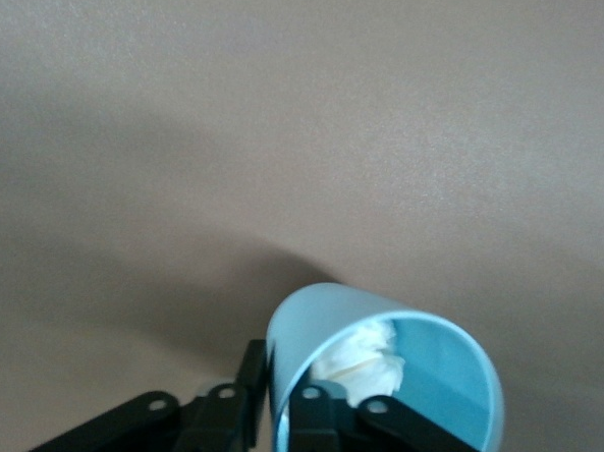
**What is the depth value of the surface at (487, 267)?**
It's 8.1 in away.

**Which one is more distant from the lens: the surface at (601, 378) or the surface at (234, 118)?**
The surface at (601, 378), it's more distant.

**distance camera the surface at (436, 249)**
Maybe 7.9 in.

